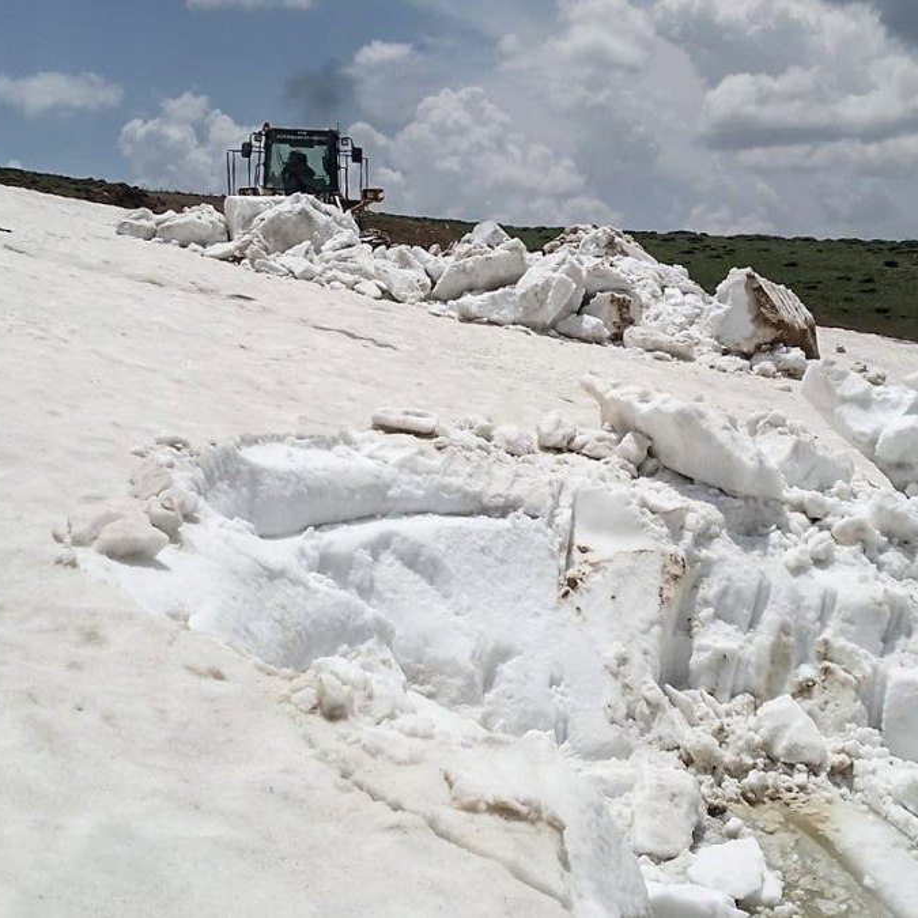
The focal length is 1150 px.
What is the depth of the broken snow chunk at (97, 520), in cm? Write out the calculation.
Edge pixels: (68, 543), (125, 502)
Actual size ≈ 27.2 cm
Size in pixels = √((125 − 68)² + (543 − 502)²) = 70 px
Depth = focal length × actual size / size in pixels = 1150 × 27.2 / 70 = 446.9 cm
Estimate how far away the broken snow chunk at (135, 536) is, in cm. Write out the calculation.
Edge pixels: (93, 540), (170, 540)
Actual size ≈ 29.5 cm
Size in pixels = 170 − 93 = 77 px
Depth = focal length × actual size / size in pixels = 1150 × 29.5 / 77 = 440.6 cm
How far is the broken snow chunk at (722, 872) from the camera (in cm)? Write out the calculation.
Edge pixels: (686, 869), (767, 869)
Actual size ≈ 32.4 cm
Size in pixels = 767 − 686 = 81 px
Depth = focal length × actual size / size in pixels = 1150 × 32.4 / 81 = 460.0 cm
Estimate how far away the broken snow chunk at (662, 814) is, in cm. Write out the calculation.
Edge pixels: (666, 767), (666, 859)
Actual size ≈ 39.4 cm
Size in pixels = 859 − 767 = 92 px
Depth = focal length × actual size / size in pixels = 1150 × 39.4 / 92 = 492.5 cm
